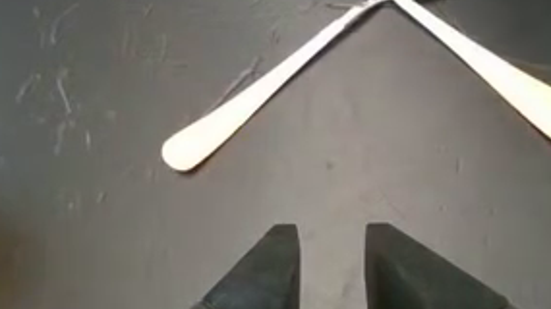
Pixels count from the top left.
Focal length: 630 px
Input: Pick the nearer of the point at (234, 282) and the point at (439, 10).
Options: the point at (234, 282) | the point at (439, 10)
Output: the point at (234, 282)
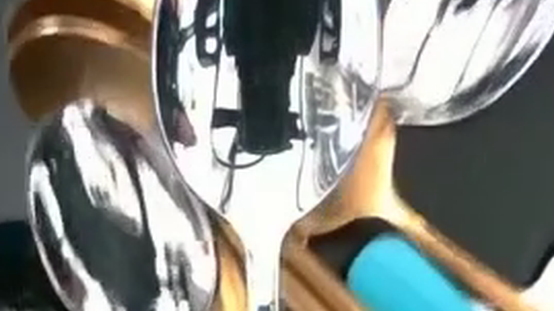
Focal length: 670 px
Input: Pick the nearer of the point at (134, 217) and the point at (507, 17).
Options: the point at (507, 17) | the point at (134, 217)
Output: the point at (134, 217)
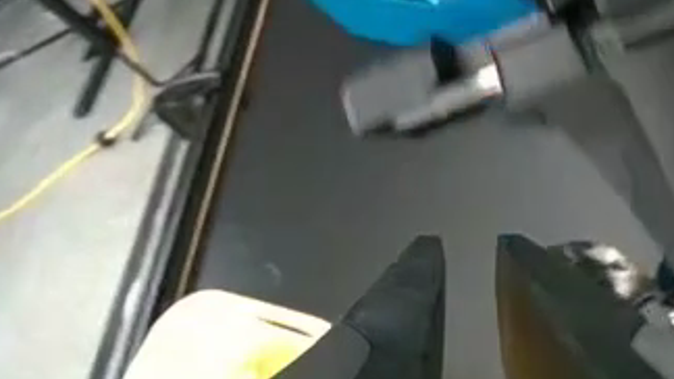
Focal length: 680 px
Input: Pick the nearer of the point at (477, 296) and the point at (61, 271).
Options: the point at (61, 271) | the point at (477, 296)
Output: the point at (477, 296)
